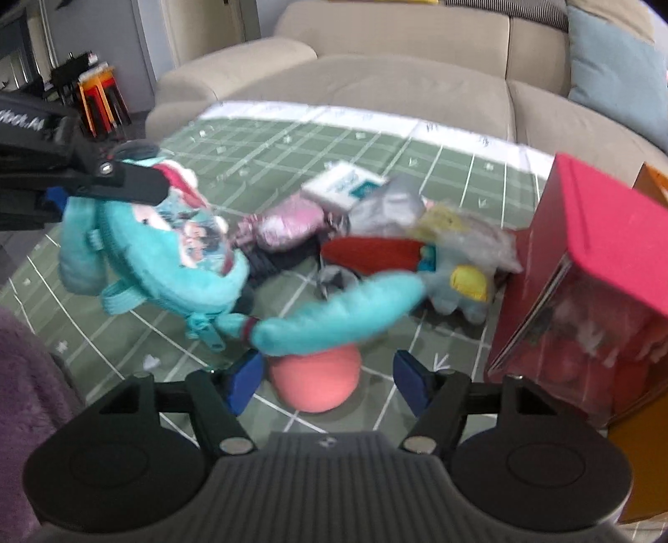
So how far away from us is the spot at x=410, y=113 in this picture? Answer in a sentence.
The camera is separated from the spot at x=410, y=113 by 0.483 m.
Work out which of the spot at x=261, y=142 and the spot at x=308, y=176 is closer to the camera. Answer in a sentence.
Weighing the spot at x=261, y=142 against the spot at x=308, y=176 for camera distance, the nearer is the spot at x=308, y=176.
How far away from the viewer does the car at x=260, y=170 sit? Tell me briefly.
No car in view, so I can't say.
the pink ball at x=314, y=381 further than 0.35 m from cam
(yes/no)
No.
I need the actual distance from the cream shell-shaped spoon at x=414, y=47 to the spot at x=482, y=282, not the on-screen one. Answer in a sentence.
This image doesn't seem to have a cream shell-shaped spoon in it.
What distance is the shiny pink pouch at x=287, y=221 from the camera at? Answer in a sentence.
The depth of the shiny pink pouch at x=287, y=221 is 0.223 m.
Range to the teal plush toy at x=168, y=255? Answer in a sentence.
The teal plush toy at x=168, y=255 sits 0.133 m from the camera.
